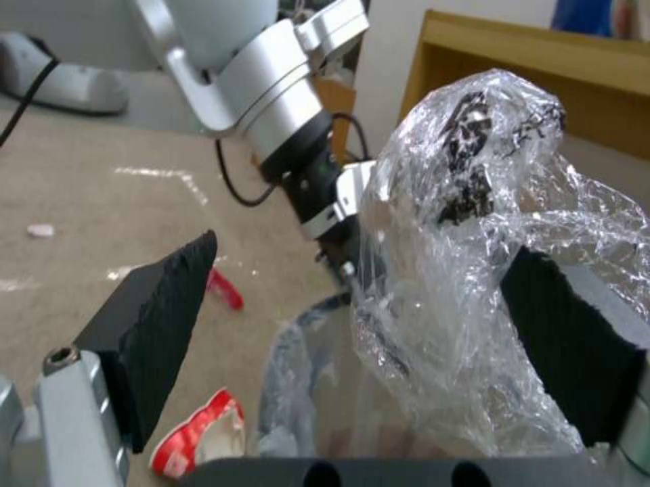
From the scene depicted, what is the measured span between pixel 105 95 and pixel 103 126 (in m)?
0.189

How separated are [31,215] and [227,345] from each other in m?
0.706

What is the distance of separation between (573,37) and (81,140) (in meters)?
2.006

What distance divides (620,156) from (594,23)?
19.75 inches

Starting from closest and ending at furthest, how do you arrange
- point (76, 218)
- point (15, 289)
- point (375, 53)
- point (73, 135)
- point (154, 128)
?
point (15, 289) → point (76, 218) → point (73, 135) → point (154, 128) → point (375, 53)

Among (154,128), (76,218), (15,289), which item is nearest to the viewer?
(15,289)

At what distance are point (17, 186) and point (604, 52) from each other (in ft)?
6.355

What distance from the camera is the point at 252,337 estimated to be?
2.748ft

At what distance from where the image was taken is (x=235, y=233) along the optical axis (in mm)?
1235

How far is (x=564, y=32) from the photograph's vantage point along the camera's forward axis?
1211 millimetres

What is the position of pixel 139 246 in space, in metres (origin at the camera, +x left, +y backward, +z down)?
(0.569, -1.008, 0.007)

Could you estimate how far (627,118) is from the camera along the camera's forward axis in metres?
1.282

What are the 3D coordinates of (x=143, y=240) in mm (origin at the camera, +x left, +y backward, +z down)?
(574, -1040, -8)

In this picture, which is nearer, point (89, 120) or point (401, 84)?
point (89, 120)

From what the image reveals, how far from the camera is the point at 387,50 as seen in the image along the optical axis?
2387mm

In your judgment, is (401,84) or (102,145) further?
(401,84)

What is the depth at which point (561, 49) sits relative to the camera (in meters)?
1.156

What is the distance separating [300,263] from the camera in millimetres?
1204

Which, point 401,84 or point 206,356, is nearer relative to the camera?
point 206,356

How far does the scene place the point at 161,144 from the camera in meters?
1.765

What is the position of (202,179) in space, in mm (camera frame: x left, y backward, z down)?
(575, -1543, -225)

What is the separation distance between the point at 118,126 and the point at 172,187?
2.330 feet

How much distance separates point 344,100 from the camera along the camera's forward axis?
170.6cm
